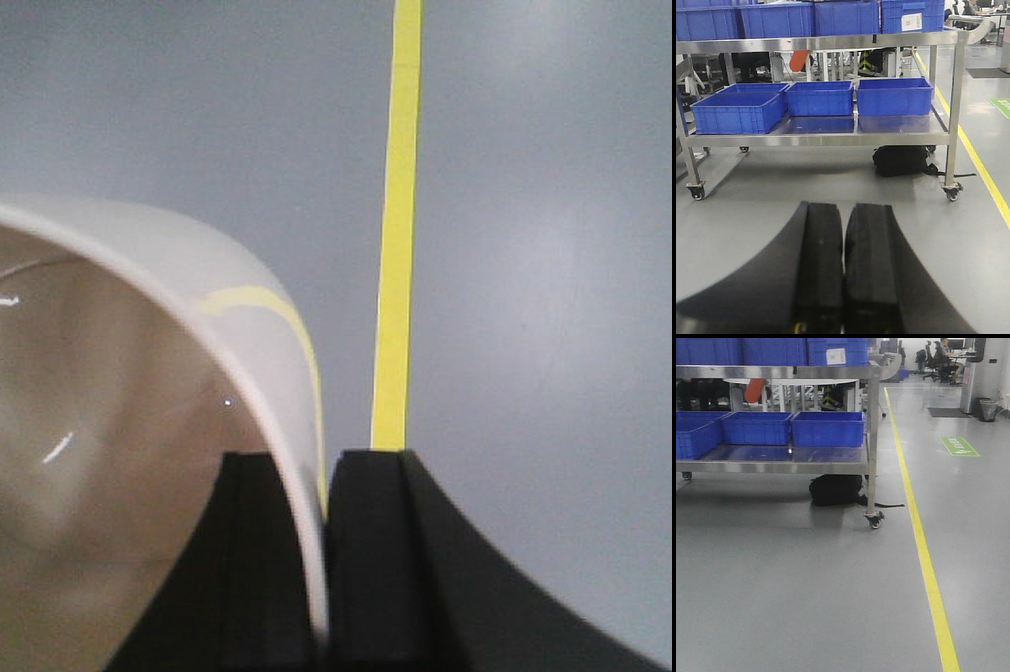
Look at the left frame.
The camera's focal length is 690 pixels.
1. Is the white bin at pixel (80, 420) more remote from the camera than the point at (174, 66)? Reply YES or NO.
NO
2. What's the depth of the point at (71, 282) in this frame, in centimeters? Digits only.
17.1
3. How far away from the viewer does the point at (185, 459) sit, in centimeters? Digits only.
18.7
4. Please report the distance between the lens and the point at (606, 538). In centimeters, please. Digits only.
103.7
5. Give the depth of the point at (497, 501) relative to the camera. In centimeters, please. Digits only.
107.2
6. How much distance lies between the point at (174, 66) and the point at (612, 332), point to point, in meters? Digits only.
1.054
